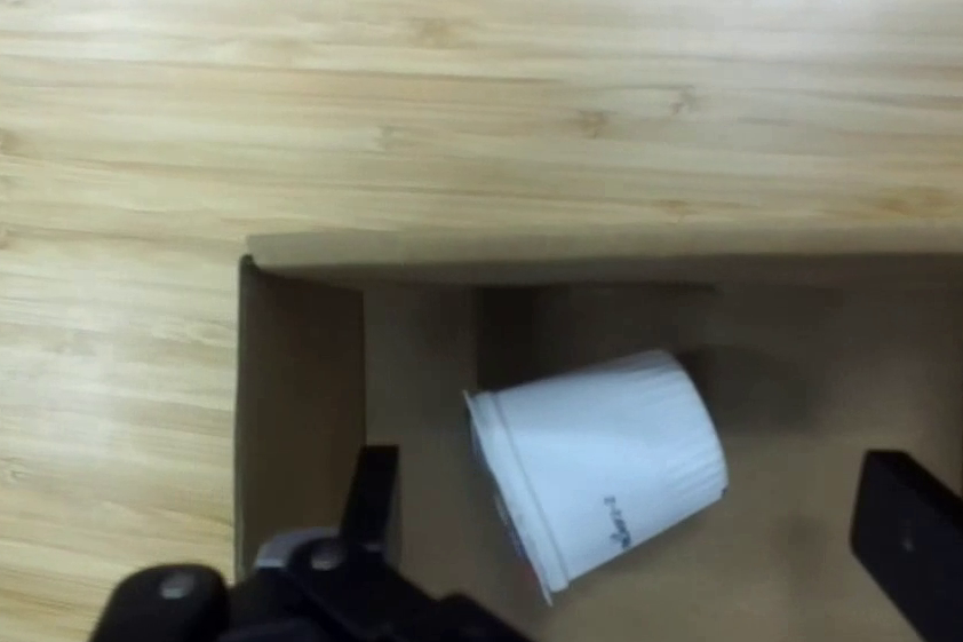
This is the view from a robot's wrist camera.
Operator: Does the cup fit in 19 mm of space side to side?
1. No 2. Yes
Robot: 1. No
Operator: farther from camera: the cup or the box?
1. the cup 2. the box
Robot: 1. the cup
Operator: What's the as-the-crow-flies distance from the box at [717, 244] to the cup at [609, 464]?
1. 54 mm 2. 100 mm
Robot: 1. 54 mm
